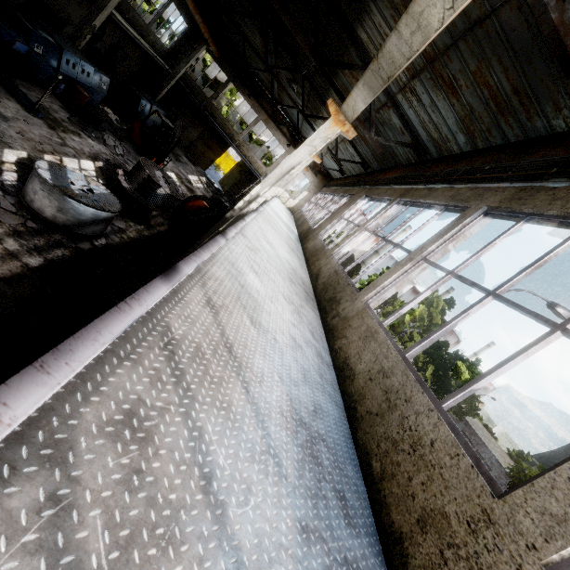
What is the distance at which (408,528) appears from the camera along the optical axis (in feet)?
7.29

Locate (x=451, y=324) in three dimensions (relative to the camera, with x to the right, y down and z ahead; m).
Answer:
(2.04, 0.48, 3.60)

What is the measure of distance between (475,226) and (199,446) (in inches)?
217

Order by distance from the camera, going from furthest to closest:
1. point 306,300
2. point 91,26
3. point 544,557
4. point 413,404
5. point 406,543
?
point 91,26 → point 306,300 → point 413,404 → point 406,543 → point 544,557

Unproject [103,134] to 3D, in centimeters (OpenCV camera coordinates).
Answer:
(-863, -720, 1424)

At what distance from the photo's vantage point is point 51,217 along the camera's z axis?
24.4 ft

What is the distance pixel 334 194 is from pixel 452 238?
1656 centimetres

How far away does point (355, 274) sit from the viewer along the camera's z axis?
62580 mm

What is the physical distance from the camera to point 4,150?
8.24 metres

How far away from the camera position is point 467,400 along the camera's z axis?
20491 mm

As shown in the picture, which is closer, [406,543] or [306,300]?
[406,543]

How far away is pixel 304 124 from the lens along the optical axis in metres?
24.3

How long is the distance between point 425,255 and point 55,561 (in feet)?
18.3

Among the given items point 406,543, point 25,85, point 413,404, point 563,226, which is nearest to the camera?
point 406,543

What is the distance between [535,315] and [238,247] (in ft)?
12.4

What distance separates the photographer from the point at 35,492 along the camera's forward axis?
3.01 feet

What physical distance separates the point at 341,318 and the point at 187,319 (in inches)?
150

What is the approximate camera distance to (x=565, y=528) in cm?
167

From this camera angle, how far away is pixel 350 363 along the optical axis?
428cm

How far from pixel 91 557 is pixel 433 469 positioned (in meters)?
2.43

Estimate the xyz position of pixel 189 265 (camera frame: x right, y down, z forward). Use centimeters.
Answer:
(-38, -8, 119)

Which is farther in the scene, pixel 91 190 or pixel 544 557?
pixel 91 190

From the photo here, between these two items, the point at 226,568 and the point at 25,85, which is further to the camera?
the point at 25,85
